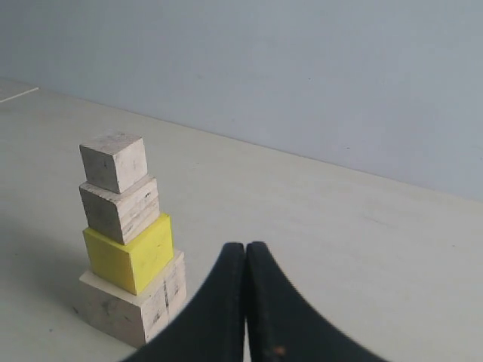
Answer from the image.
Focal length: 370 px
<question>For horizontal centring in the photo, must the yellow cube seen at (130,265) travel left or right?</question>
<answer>right</answer>
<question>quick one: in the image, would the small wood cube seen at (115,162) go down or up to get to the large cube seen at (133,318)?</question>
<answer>down</answer>
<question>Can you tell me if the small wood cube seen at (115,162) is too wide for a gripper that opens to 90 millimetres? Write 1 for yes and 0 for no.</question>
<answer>0</answer>
